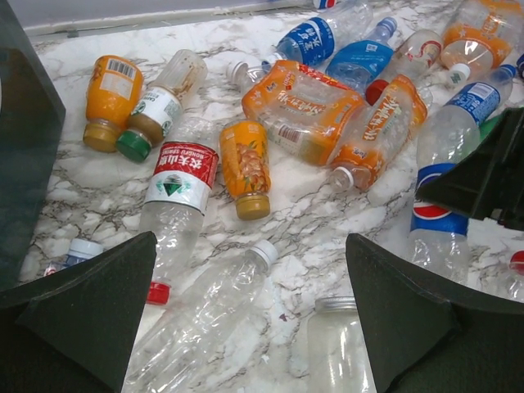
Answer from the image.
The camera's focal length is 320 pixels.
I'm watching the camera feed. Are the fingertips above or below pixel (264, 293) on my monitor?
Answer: Above.
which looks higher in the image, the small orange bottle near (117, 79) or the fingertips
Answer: The small orange bottle near (117, 79).
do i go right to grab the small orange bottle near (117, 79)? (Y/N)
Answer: N.
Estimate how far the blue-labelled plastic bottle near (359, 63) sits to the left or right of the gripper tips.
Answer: Right: 0.15 m.
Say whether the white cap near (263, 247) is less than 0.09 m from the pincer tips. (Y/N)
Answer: N.
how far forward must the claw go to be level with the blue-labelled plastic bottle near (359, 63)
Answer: About 0.39 m.
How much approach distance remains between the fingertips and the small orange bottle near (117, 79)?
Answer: About 0.29 m.
